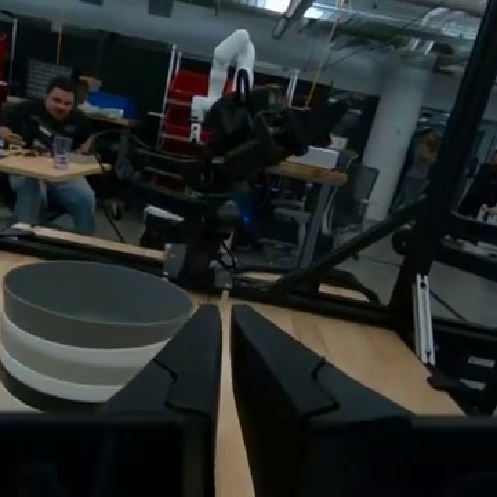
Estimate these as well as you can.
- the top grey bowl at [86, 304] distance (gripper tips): 13.6 in
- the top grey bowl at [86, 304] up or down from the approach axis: down
